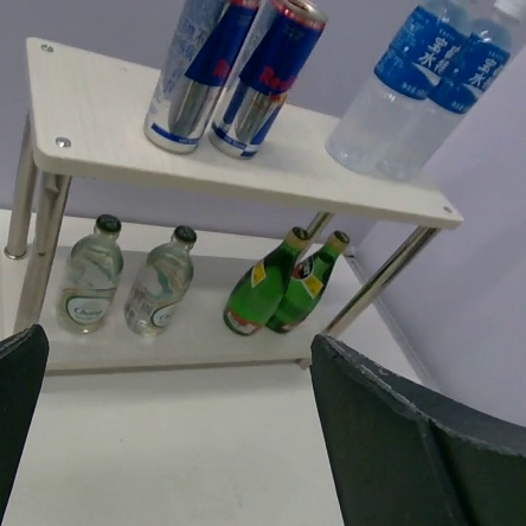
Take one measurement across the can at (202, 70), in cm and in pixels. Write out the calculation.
True size ≈ 5.0 cm
Edge pixels: (167, 54), (225, 81)
Size in the image = √((225 - 167)² + (81 - 54)²) = 64 px
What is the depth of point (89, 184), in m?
0.778
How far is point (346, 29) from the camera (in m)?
0.694
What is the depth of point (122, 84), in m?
0.456
